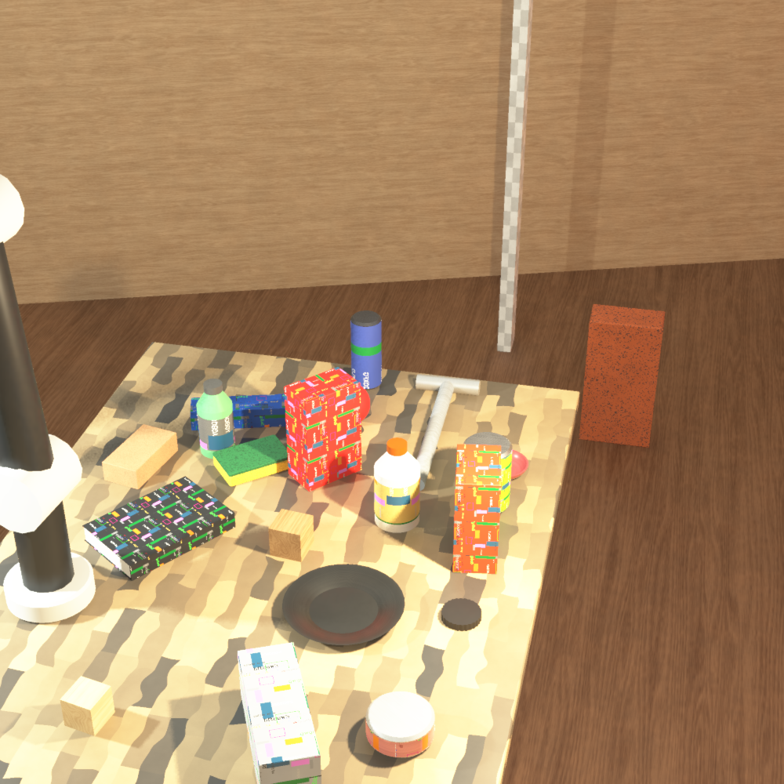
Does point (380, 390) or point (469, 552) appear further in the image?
point (380, 390)

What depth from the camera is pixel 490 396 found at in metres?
2.338

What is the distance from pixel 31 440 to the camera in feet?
5.649

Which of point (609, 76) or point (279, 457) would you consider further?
point (609, 76)

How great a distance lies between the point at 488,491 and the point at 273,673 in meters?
0.402

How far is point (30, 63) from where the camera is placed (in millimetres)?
4106

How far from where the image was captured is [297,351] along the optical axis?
4257mm

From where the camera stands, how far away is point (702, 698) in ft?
9.740

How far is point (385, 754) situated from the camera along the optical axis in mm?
1635

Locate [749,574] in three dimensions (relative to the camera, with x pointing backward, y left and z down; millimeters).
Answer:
(-3330, -885, 451)

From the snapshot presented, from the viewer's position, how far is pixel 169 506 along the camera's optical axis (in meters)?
2.021

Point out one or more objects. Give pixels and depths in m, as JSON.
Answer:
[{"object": "box", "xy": [477, 509], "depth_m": 1.871}]

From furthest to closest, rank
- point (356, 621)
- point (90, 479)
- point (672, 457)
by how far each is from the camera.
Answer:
point (672, 457), point (90, 479), point (356, 621)

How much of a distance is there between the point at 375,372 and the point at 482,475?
51.7 cm

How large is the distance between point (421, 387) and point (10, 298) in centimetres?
88.3

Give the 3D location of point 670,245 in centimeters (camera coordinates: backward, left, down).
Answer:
(-472.9, -98.0, -51.7)

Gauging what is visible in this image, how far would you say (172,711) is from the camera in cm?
170.3

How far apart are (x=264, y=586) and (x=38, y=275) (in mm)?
2836
